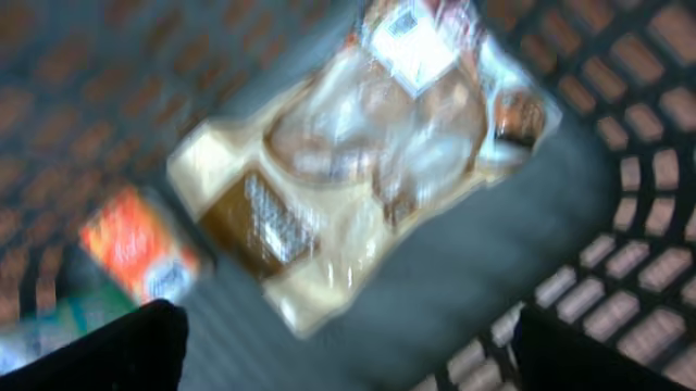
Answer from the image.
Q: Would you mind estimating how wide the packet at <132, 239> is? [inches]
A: About 2.1 inches.
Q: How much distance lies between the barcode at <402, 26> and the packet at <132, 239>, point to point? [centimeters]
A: About 22.3 centimeters.
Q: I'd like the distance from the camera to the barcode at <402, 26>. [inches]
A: About 8.7 inches.
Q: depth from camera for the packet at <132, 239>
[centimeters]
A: About 23.1 centimeters.
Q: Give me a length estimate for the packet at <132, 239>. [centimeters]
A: About 7.9 centimeters.
